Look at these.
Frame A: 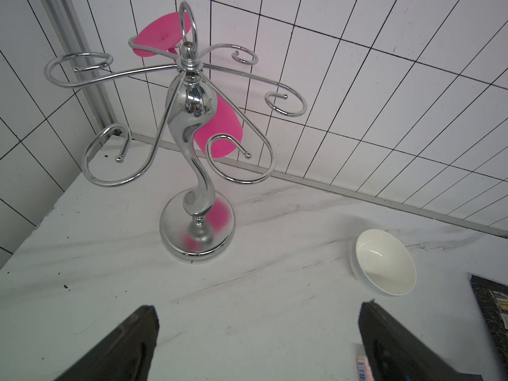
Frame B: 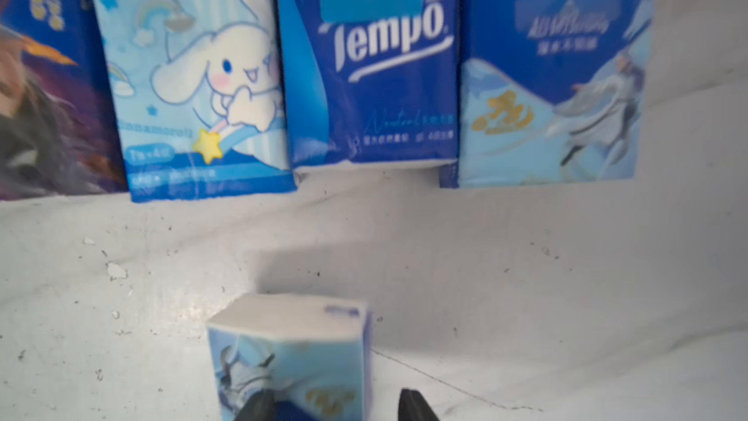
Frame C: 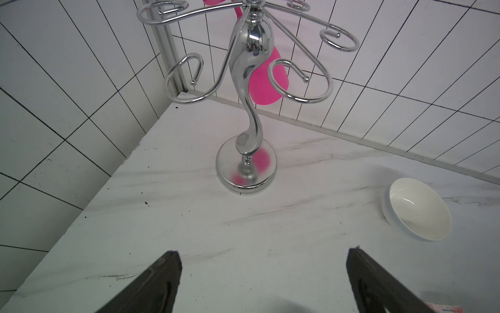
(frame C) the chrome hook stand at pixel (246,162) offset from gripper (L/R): 1.0 in left
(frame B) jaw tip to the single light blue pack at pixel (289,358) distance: 0.9 in
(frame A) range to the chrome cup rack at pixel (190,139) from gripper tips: 8.2 in
